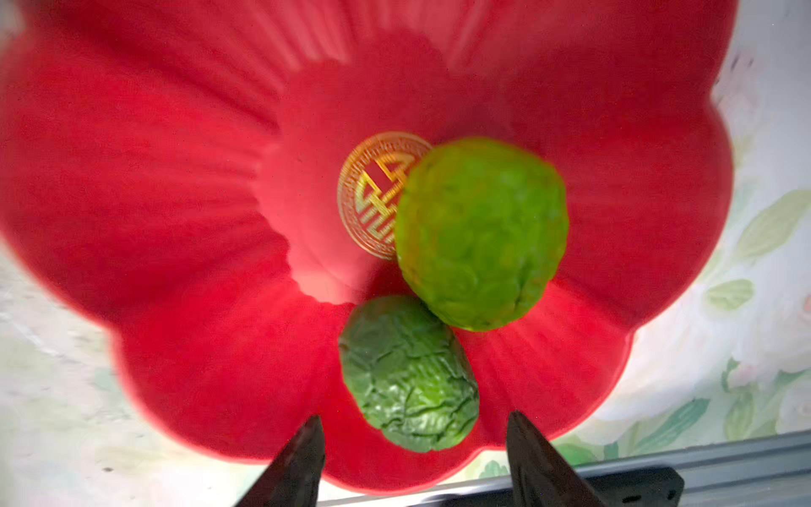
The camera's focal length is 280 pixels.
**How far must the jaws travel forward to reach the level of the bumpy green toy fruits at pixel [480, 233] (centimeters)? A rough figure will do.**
3 centimetres

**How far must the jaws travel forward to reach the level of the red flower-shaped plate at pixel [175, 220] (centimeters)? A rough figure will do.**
5 centimetres

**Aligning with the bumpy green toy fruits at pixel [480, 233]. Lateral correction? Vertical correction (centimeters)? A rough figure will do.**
2 centimetres right and 5 centimetres up

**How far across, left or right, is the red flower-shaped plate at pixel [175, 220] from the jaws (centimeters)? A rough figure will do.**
10 centimetres left

